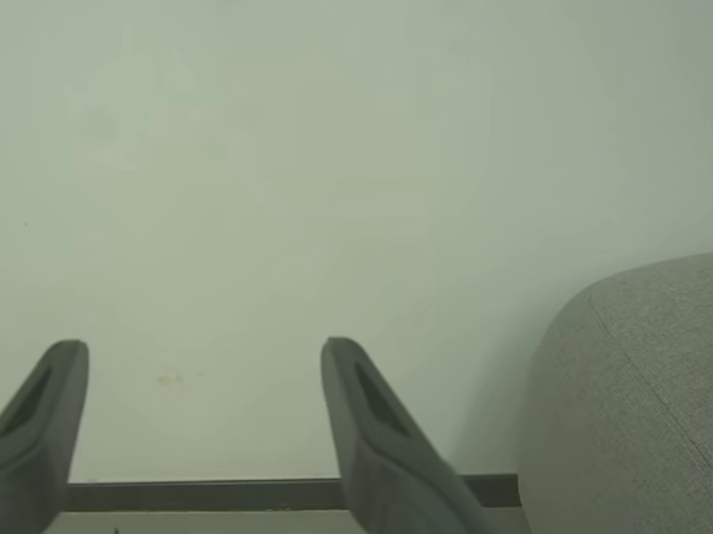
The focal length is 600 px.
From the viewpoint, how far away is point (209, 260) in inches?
23.52

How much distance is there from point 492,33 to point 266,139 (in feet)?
0.66

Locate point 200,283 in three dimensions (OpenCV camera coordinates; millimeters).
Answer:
(-162, 16, 608)

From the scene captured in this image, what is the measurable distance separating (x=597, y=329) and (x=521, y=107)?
0.19 meters

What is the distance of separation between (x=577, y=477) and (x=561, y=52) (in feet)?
1.07

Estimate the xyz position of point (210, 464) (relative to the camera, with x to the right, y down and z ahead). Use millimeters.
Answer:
(-179, 247, 702)

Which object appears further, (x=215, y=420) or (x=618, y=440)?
(x=215, y=420)

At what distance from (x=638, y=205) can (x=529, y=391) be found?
0.598ft

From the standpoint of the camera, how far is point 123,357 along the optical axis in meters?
0.64

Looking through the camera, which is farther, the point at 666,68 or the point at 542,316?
the point at 542,316

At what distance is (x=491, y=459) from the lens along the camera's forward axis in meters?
0.69

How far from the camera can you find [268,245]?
0.59 m

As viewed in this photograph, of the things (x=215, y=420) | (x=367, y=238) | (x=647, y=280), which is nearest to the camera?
(x=647, y=280)

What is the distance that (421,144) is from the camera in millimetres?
552

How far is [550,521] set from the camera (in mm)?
486

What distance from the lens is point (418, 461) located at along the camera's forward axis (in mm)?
83

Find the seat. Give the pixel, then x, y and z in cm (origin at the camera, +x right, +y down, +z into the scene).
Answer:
(674, 465), at (16.9, 10.8, 34.3)

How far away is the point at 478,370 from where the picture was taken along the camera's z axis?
643mm
